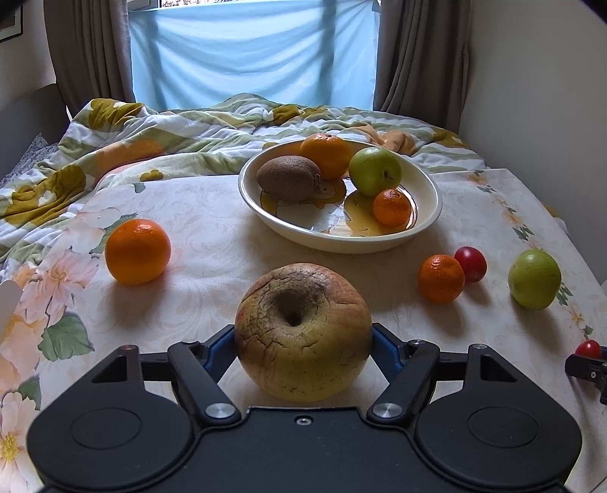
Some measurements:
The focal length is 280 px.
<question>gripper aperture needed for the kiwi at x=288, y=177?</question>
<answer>6.2 cm</answer>
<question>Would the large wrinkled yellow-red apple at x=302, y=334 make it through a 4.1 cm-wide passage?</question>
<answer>No</answer>
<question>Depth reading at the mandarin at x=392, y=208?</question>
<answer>23.6 cm</answer>
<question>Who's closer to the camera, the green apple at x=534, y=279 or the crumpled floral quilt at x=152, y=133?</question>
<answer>The green apple</answer>
